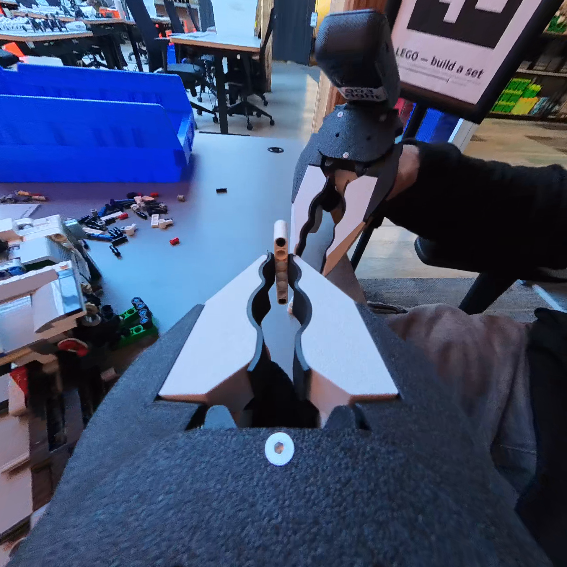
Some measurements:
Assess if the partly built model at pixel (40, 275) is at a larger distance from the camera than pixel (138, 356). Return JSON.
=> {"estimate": false}
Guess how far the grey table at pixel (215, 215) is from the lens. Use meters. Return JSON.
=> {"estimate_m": 0.322}
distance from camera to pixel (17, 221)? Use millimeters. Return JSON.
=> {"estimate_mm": 179}
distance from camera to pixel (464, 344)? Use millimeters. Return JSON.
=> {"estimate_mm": 330}
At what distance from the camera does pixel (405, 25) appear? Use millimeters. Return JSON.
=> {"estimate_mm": 425}
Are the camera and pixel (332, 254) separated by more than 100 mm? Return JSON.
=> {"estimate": true}
